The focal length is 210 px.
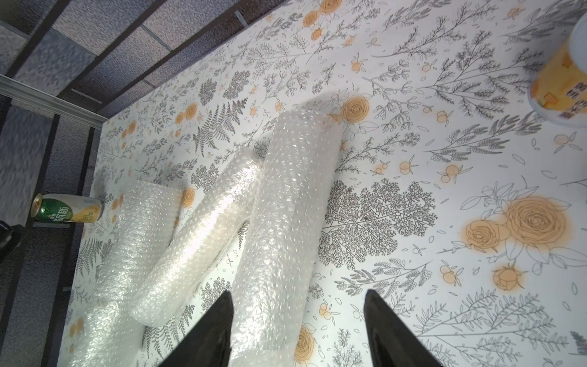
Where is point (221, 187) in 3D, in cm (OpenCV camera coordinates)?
(-11.3, 0.3, 31.2)

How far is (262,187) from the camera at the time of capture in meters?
0.256

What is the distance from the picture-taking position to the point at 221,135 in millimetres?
418

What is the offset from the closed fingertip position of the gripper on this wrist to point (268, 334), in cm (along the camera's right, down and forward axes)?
(-2.9, 8.8, 11.0)

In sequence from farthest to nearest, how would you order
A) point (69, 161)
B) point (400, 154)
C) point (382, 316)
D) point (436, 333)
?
point (69, 161) → point (400, 154) → point (436, 333) → point (382, 316)

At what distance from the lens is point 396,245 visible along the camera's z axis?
238 mm

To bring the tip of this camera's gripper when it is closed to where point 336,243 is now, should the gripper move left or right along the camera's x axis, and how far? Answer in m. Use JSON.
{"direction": "right", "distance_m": 0.052}

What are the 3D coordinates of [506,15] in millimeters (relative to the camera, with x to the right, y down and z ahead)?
(245, -184, 239)

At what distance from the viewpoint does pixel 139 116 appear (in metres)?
0.597

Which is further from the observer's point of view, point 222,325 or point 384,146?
point 384,146

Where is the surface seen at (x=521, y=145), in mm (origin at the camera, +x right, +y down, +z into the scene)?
(229, -38, 208)

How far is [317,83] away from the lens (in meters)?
0.338

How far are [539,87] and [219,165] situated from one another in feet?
1.455

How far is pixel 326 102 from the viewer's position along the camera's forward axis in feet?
1.059

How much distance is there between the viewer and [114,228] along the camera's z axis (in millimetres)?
533

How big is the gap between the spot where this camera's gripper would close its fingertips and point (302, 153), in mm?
169

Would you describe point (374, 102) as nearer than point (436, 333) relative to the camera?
No

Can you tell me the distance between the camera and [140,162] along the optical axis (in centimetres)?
54.2

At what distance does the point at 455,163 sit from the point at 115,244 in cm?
53.5

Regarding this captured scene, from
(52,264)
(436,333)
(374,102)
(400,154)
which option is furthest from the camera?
(52,264)

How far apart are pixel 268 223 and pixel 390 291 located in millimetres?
155

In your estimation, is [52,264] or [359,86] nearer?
[359,86]

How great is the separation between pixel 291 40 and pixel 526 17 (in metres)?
0.317

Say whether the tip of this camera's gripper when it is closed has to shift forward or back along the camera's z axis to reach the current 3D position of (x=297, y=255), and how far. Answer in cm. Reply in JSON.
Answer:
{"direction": "forward", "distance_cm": 13.1}

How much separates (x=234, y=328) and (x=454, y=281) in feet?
0.747

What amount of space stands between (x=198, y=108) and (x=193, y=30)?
179 millimetres

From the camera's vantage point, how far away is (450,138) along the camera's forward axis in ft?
0.779
